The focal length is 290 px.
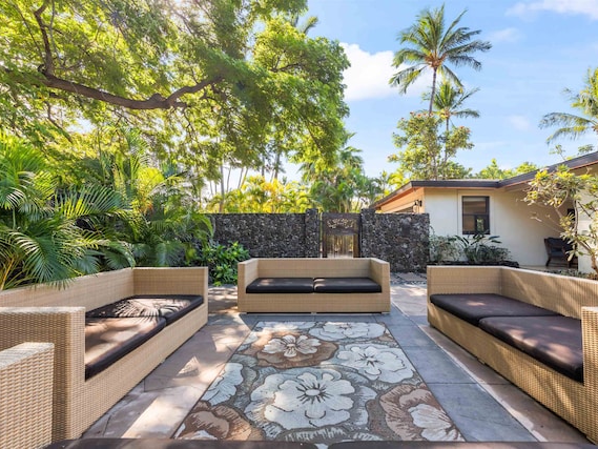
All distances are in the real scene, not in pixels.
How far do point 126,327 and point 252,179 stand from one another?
35.6 ft

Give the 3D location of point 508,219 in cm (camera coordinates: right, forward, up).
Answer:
(702, 959, 17)

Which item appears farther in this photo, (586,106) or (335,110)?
(586,106)

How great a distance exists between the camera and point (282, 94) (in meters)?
6.22

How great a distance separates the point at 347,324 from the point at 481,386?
69.1 inches

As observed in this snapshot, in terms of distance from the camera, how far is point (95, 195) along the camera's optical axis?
3.76 metres

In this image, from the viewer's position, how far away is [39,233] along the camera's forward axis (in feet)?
7.94

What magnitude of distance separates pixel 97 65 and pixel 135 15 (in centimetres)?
147

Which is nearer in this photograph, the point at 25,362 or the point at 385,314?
the point at 25,362

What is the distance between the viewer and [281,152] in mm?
8509

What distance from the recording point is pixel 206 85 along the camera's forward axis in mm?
6605

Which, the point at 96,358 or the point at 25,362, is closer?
the point at 25,362

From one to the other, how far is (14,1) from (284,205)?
31.7 feet

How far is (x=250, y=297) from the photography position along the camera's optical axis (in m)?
4.25

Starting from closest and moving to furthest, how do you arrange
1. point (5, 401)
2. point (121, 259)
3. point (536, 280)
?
point (5, 401), point (536, 280), point (121, 259)

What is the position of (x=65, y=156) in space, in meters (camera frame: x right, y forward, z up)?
(-4.72, 6.12, 1.38)

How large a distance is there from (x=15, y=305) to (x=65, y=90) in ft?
19.2

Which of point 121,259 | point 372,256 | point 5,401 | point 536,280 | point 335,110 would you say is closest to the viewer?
point 5,401

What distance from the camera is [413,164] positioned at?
17.5 meters

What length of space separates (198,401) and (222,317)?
7.13ft

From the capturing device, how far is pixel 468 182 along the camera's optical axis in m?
9.24

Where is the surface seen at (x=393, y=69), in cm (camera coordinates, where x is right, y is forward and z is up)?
(519, 1586, 843)

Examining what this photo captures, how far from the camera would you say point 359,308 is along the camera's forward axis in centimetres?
417
